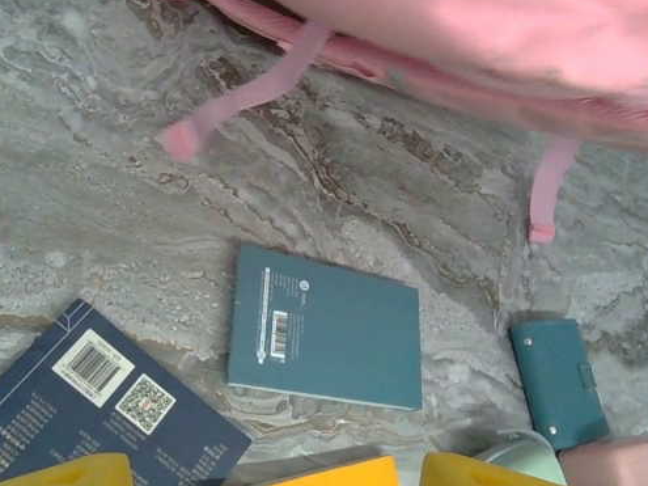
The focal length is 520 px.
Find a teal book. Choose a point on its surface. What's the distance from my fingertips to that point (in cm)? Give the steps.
Where the fingertips would meet: pixel (275, 482), depth ≈ 9.3 cm
Teal book: pixel (321, 330), depth ≈ 34.4 cm
Ahead = object depth - fingertip depth = 34.4 - 9.3 = 25.1 cm
Right of the fingertips ≈ 3.4 cm
Down from the fingertips ≈ -0.7 cm
Distance = √(ahead² + right² + down²) = √(25.1² + 3.4² + (-0.7)²) = 25.3 cm
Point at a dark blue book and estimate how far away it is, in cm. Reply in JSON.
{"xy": [83, 393], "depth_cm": 27.5}
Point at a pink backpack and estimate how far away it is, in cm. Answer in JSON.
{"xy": [571, 58], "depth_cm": 20.6}
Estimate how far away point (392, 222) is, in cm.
42.2
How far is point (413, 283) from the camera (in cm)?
41.3
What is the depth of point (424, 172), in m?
0.458
